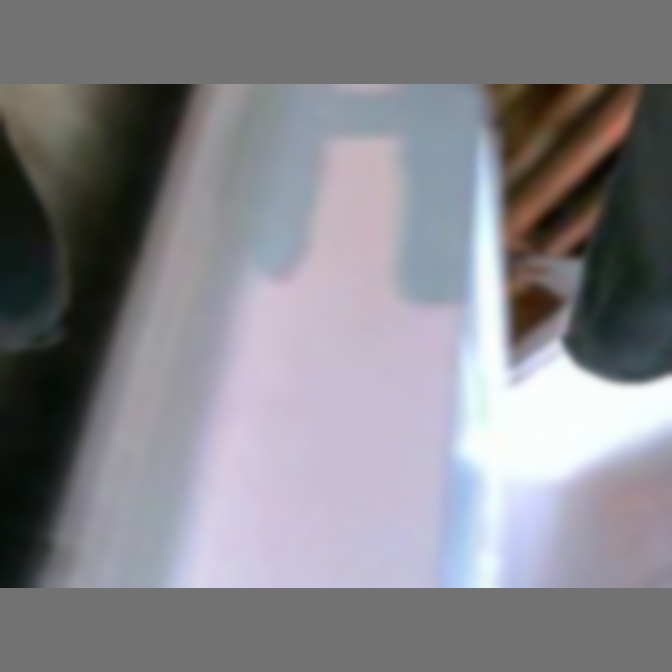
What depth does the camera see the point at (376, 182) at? 0.206 m
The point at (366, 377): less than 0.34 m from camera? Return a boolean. true
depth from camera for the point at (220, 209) 0.176 m
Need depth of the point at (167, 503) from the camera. 0.151 m
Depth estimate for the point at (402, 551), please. 0.165 m
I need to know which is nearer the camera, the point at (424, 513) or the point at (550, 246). the point at (424, 513)
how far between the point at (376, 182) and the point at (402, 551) 0.094 m
